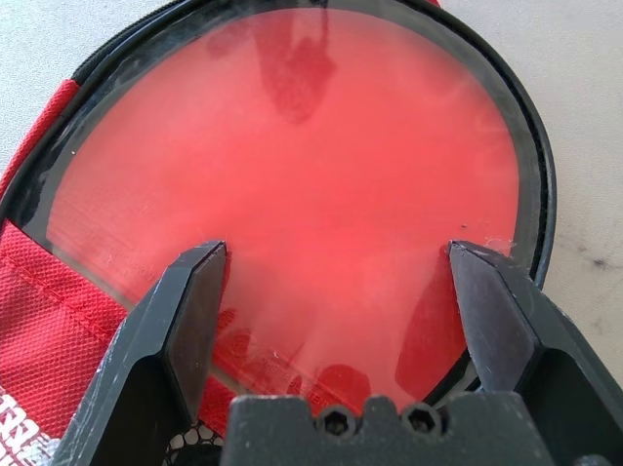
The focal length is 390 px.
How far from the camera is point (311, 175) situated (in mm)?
138

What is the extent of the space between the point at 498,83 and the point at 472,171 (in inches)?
1.71

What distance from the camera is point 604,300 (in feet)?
0.445

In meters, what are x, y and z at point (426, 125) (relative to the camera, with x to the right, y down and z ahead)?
(0.044, -0.041, 0.146)

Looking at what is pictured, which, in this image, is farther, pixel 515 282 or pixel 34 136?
pixel 34 136

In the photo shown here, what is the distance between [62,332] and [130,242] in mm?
34

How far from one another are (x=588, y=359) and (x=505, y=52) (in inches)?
5.71

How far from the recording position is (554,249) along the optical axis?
13.9 centimetres

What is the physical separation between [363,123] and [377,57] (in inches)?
1.28

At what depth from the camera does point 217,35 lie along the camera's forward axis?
0.511 ft

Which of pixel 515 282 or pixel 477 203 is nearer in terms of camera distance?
pixel 515 282

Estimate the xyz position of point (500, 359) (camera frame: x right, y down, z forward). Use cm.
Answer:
(4.4, 3.0, 9.0)

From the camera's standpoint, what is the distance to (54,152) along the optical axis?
0.443 ft

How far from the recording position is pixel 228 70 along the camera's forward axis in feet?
0.496

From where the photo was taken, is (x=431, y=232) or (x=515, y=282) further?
(x=431, y=232)

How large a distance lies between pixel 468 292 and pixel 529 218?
0.045 m

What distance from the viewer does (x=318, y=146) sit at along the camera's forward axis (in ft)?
0.465

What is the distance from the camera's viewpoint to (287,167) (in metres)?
0.139

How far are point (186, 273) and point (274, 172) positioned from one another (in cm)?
5.6

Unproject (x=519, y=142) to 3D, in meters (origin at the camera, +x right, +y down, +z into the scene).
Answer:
(0.078, -0.034, 0.145)

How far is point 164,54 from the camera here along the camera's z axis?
152mm
